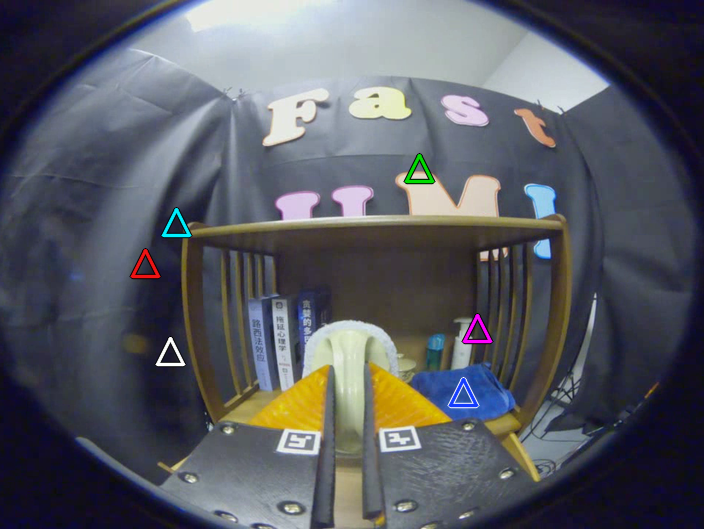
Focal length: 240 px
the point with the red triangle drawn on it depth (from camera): 472 mm
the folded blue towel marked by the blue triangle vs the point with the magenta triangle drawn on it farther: the point with the magenta triangle drawn on it
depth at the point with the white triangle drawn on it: 538 mm
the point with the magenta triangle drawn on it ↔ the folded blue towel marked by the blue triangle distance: 226 mm
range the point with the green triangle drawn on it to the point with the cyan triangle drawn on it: 782 mm
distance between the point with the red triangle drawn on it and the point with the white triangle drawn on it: 323 mm
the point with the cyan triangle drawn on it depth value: 589 mm
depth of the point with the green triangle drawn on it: 681 mm
